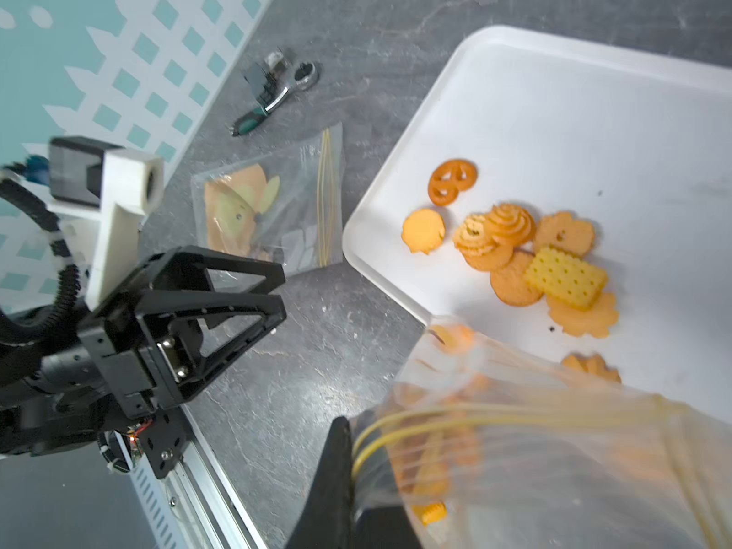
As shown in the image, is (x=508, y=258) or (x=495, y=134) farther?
(x=495, y=134)

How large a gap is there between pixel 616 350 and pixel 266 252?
35.7 cm

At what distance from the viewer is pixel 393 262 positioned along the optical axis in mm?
320

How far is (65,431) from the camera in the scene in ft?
0.957

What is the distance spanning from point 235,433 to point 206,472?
60 millimetres

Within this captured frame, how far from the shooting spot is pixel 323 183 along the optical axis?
37.3 centimetres

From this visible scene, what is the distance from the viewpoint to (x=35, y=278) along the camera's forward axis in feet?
1.617

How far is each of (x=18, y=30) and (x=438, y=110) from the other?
1.737ft

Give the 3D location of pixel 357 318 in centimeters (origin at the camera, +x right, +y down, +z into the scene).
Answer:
(-1.0, 4.2, 32.7)

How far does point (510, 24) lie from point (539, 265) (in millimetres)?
245

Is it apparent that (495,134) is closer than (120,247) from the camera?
No

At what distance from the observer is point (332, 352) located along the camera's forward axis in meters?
0.330

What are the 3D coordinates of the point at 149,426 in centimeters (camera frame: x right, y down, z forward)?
(-28.7, 18.6, 39.4)

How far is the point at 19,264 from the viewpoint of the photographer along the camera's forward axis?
0.468m

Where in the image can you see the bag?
(449, 442)

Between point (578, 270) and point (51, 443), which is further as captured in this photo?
point (51, 443)

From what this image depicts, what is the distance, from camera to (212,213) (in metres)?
0.398

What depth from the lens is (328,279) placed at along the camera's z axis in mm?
349
